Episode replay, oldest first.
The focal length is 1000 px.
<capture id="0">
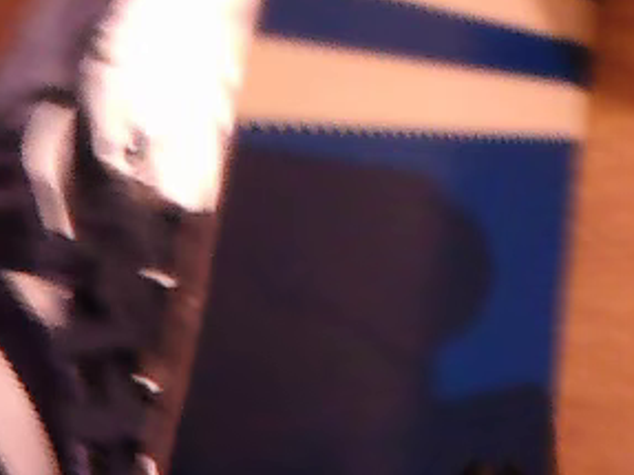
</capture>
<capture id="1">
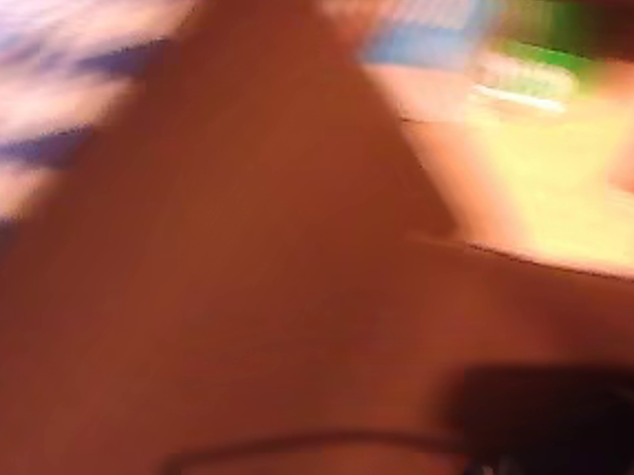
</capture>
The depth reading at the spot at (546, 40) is 67.8 cm.
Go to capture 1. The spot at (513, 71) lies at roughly 67.6 cm from the camera.
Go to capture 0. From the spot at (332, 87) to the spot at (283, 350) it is 4.5 cm.
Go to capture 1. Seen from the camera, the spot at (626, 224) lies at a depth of 53.9 cm.
